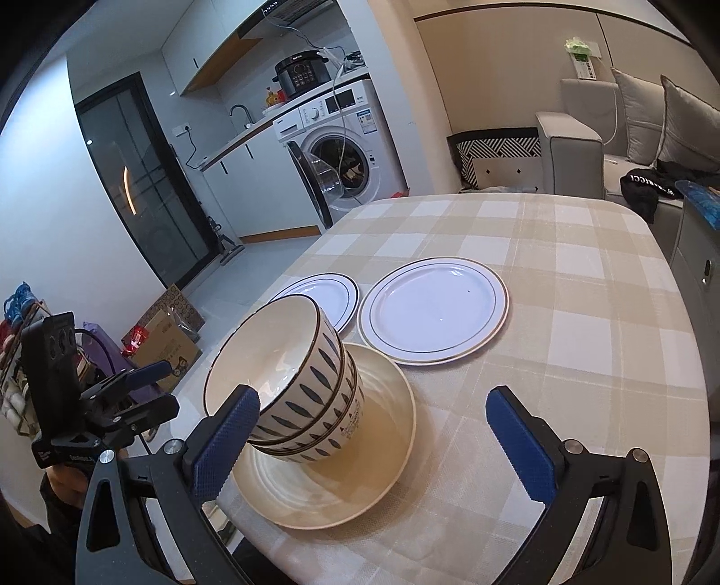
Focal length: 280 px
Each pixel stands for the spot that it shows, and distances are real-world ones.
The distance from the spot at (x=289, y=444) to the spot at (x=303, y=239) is 1915mm.
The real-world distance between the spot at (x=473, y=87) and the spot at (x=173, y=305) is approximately 2097mm.
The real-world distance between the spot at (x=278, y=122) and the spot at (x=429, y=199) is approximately 1132mm.
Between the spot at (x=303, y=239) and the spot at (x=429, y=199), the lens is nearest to the spot at (x=429, y=199).
